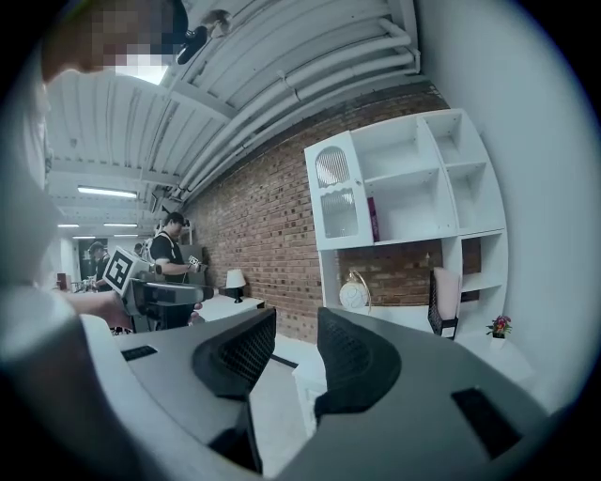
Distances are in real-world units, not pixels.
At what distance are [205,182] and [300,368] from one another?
2.887 meters

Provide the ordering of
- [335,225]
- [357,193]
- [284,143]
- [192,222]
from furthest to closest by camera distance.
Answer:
[192,222] → [284,143] → [335,225] → [357,193]

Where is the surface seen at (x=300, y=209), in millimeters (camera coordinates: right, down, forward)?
(20, -247, 1234)

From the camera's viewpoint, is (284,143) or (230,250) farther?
(230,250)

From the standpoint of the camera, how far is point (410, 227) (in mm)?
727

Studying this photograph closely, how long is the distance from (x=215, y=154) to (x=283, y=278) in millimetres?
1852

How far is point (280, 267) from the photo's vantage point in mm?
1351

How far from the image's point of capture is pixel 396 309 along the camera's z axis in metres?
0.744

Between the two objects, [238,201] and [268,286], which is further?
[238,201]

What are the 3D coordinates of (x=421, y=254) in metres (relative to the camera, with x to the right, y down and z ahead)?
(0.799, 0.105, 0.745)

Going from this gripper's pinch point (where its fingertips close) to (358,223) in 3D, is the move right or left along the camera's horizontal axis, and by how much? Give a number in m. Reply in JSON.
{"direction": "right", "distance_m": 0.307}

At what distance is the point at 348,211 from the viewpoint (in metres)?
0.704

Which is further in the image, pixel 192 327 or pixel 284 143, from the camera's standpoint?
pixel 284 143

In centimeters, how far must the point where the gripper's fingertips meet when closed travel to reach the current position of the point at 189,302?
19.3

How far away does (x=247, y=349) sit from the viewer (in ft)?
0.233

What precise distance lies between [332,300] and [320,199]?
0.647 m

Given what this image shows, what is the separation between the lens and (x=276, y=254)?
1374mm

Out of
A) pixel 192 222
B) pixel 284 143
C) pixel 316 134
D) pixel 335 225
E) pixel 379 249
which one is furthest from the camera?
pixel 192 222

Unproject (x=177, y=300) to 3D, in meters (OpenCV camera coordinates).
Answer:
(-0.192, 0.099, 0.174)

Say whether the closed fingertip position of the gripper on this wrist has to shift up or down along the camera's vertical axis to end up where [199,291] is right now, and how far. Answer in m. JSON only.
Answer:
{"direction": "down", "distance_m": 0.035}

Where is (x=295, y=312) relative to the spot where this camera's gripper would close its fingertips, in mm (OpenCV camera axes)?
(-16, 658, 1153)

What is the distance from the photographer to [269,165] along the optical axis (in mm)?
1430

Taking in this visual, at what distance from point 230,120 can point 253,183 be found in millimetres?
796

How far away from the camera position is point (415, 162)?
26.90 inches

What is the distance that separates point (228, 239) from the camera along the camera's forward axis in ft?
5.990

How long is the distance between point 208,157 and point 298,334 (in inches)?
98.34

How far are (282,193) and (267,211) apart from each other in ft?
0.820
